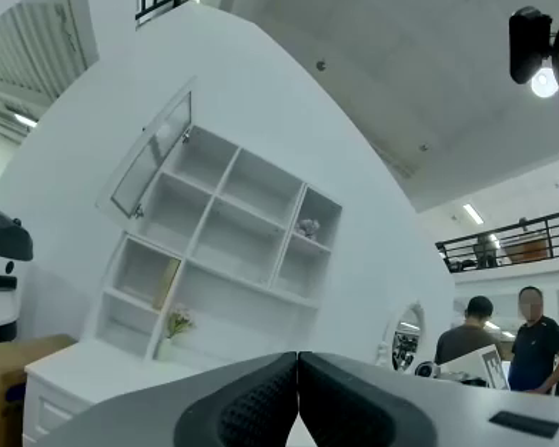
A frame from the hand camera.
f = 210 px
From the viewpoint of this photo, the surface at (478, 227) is 4.9 meters away.
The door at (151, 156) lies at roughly 0.8 meters from the camera.
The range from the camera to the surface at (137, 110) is 1.3 meters.
